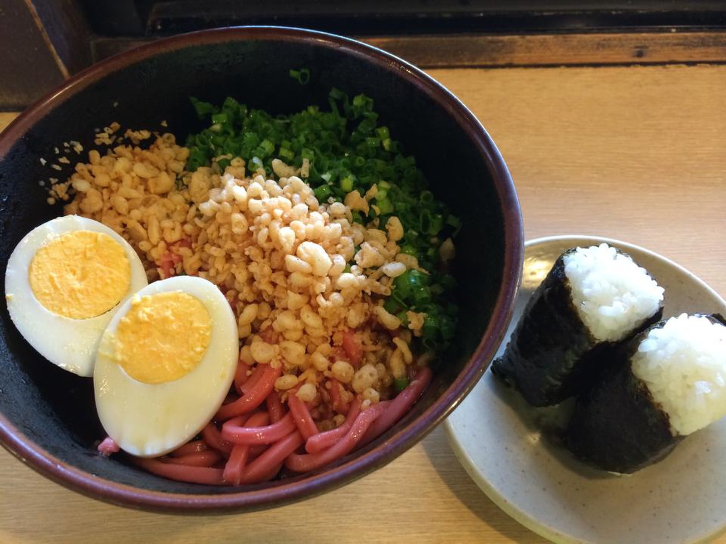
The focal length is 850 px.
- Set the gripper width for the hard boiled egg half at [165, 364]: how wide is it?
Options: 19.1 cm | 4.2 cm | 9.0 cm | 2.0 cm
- 4.2 cm
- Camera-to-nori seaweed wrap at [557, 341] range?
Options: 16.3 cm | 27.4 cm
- 27.4 cm
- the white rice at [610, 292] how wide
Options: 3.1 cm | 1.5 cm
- 3.1 cm
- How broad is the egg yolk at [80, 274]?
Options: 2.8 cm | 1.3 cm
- 2.8 cm
